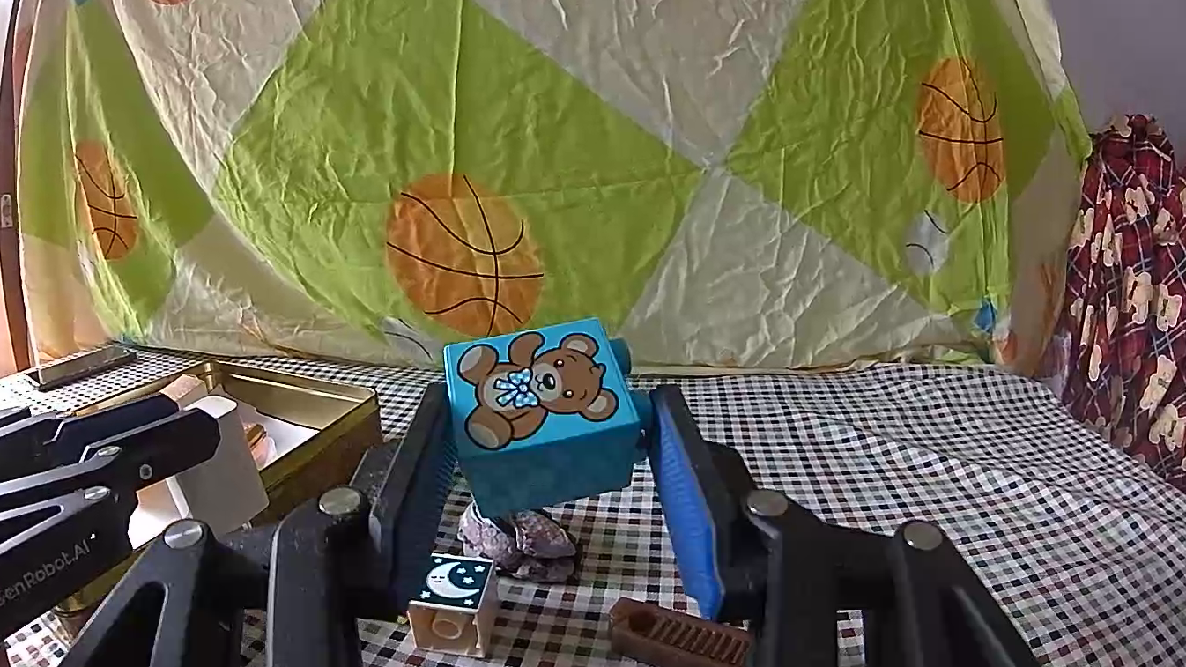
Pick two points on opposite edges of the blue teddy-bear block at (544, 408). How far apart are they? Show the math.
Actual span ≈ 4.0 cm
Edges: (529, 330), (562, 502)
Span in pixels = √((562 − 529)² + (502 − 330)²) = 175 px
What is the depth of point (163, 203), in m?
0.547
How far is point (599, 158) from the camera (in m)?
0.497
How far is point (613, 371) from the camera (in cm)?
11.4
